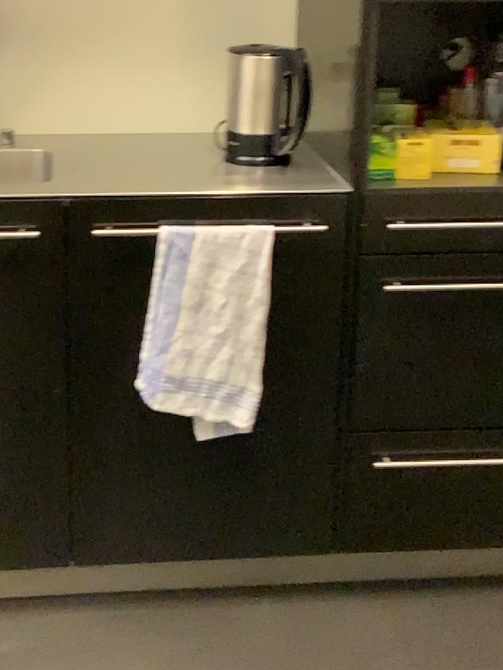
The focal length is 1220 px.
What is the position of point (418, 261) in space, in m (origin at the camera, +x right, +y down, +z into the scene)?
(0.33, -0.15, 2.44)

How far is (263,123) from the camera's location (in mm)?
2476

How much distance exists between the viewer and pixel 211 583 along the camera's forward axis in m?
2.62

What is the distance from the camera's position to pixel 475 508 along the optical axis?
8.74 feet

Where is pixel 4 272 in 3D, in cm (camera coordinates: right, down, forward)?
(-47, -12, 229)

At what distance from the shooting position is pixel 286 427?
2.51m

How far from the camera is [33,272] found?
7.56 ft

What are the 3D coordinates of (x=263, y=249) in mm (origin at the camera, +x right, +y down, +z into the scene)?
(22, -166, 2368)

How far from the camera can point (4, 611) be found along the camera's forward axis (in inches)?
100

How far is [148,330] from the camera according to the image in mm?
2351

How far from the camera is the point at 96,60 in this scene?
2.79 m

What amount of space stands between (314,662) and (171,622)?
31cm

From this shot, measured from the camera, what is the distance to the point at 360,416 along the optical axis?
253 centimetres
